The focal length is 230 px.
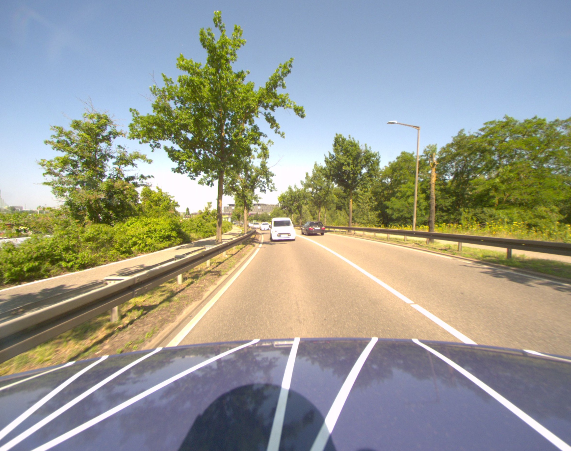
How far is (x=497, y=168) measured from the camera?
22.0 metres

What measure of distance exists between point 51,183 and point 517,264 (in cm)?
1865

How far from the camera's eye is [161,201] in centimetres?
1696

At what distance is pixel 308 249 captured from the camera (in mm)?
12641

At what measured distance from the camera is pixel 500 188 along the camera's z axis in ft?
67.3

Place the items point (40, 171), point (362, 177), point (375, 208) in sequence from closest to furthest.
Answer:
point (40, 171), point (362, 177), point (375, 208)

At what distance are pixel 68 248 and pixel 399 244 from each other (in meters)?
13.7

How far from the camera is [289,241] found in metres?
18.1

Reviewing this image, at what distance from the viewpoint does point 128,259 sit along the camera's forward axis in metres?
9.20

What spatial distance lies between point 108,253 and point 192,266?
519 centimetres

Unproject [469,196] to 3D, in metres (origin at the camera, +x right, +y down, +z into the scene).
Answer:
(20.90, -3.25, 24.70)

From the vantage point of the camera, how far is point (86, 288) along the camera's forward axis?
5.80m

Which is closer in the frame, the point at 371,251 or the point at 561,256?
the point at 561,256

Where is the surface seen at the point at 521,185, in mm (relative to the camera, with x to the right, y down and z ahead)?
(20768, -3498, 18923)

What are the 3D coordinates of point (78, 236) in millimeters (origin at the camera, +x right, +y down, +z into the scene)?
(-6638, 345, 7807)

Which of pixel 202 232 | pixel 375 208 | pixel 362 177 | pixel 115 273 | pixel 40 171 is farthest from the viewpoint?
pixel 375 208

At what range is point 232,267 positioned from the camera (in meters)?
7.87

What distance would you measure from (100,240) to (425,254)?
40.8ft

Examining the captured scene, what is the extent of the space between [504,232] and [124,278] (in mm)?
19565

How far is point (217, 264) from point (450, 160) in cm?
3122

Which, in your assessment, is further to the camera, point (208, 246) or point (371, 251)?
point (208, 246)

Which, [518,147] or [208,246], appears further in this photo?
[518,147]

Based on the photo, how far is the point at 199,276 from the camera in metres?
6.77
